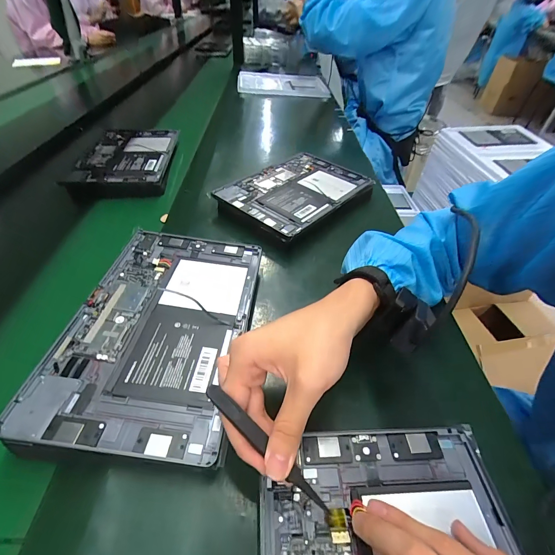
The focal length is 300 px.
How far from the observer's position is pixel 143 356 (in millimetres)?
273

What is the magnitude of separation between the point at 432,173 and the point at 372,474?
36.34 inches

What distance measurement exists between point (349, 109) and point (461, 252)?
3.374ft

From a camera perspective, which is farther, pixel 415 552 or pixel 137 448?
pixel 137 448

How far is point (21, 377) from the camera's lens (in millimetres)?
538

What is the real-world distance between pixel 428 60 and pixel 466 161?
0.40 m

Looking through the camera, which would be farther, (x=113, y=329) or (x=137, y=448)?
(x=113, y=329)

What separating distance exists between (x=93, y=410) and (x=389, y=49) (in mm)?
1087

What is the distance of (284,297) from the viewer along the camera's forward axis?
1.213 ft

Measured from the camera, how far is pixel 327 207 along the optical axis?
48.2 centimetres

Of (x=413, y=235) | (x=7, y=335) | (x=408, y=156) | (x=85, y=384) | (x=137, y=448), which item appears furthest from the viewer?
(x=408, y=156)

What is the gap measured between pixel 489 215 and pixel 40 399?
0.43 meters

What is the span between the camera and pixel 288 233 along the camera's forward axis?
1.390 feet

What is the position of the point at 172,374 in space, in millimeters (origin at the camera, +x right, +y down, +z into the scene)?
(-93, 86, 264)

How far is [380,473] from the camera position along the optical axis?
0.22 metres

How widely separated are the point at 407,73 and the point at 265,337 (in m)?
1.00

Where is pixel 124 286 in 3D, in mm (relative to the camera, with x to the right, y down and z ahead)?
(-168, 10, 329)

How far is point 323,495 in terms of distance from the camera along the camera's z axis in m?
0.21

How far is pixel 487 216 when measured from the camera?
0.951 ft

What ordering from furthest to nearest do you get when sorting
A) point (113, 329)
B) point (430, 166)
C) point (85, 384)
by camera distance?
1. point (430, 166)
2. point (113, 329)
3. point (85, 384)

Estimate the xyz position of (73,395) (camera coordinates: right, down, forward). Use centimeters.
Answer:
(-16.6, 9.6, 24.4)

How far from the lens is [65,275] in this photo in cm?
54.9

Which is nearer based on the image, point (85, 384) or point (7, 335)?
point (85, 384)
